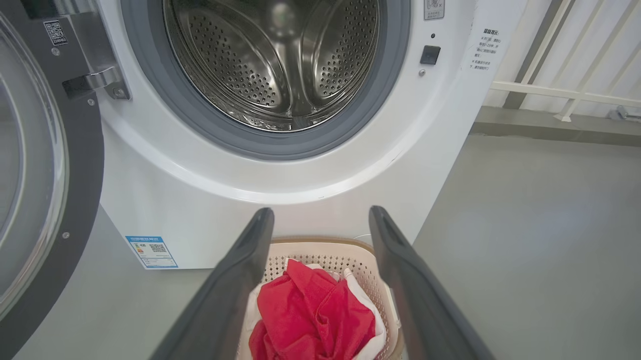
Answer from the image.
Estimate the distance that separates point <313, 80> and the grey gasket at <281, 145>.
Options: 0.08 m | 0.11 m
0.11 m
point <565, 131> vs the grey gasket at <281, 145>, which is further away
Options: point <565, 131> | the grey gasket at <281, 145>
point <565, 131>
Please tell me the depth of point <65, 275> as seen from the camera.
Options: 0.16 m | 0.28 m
0.28 m
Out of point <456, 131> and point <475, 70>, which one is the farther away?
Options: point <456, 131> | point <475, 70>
point <456, 131>
